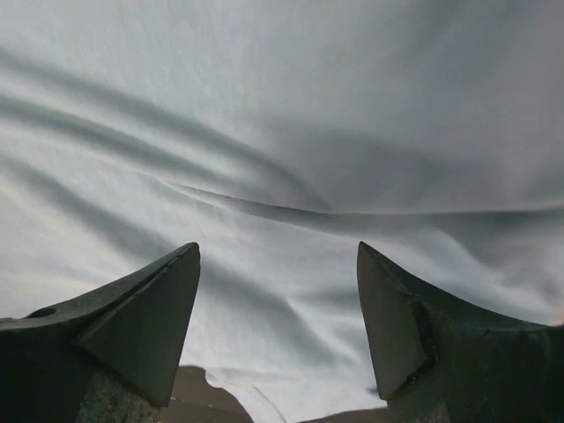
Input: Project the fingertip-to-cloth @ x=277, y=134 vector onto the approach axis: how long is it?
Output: Something like 1.6 inches.
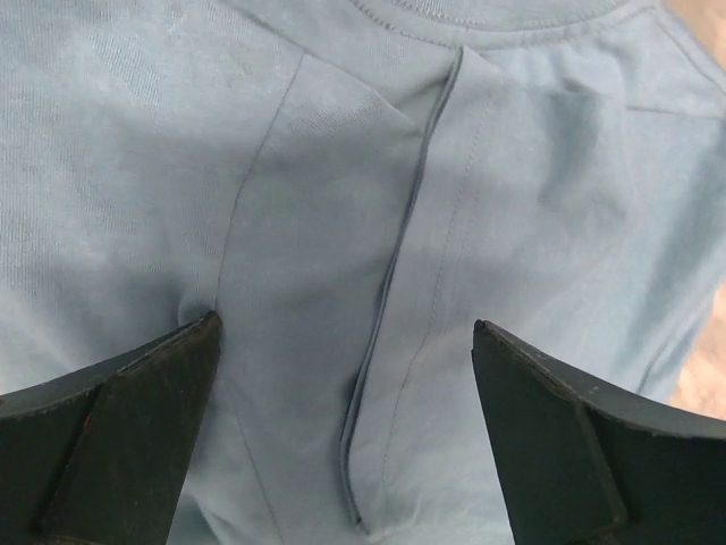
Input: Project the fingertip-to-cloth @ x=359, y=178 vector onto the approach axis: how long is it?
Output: Something like 2.3 inches.
